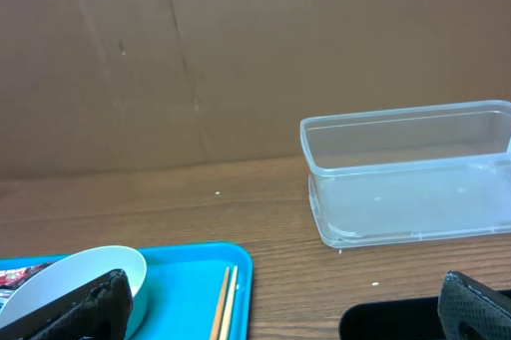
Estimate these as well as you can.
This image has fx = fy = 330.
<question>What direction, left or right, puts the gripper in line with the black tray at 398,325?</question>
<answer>right</answer>
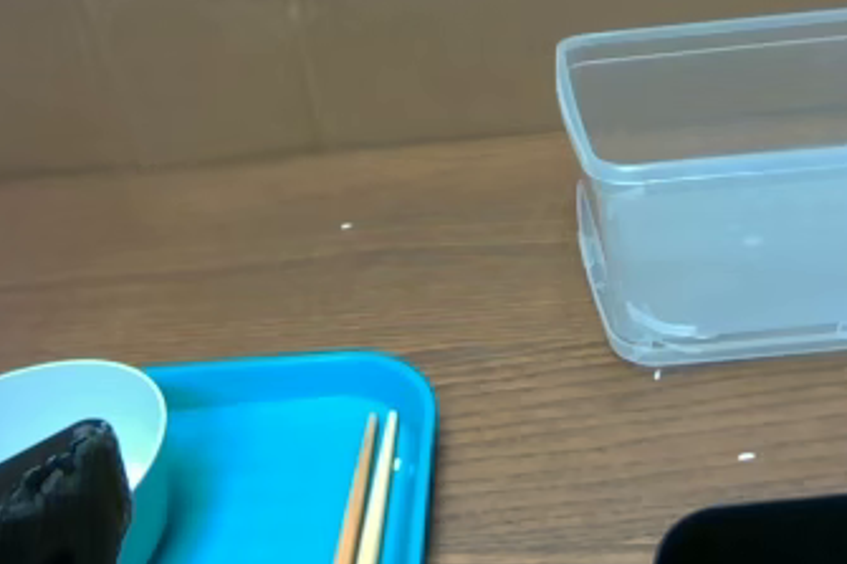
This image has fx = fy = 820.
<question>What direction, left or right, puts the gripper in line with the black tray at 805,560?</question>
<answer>right</answer>
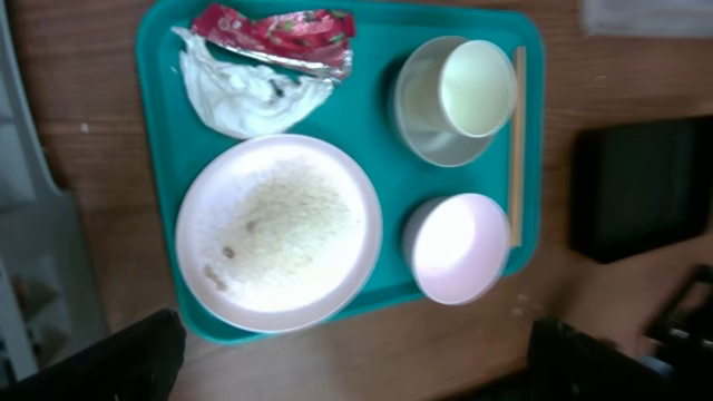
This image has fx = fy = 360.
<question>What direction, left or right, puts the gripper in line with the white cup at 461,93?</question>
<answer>right</answer>
